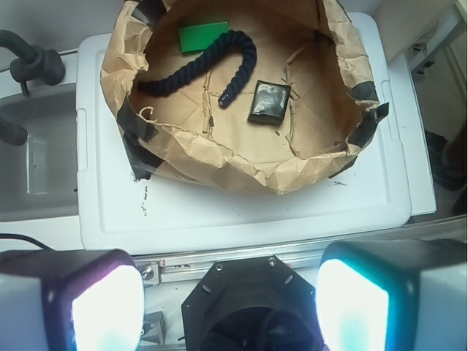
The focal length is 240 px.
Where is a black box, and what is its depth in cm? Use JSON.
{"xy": [269, 101], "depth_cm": 28.6}
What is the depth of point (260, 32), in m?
0.309
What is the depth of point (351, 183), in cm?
29.1
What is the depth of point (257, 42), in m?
0.312
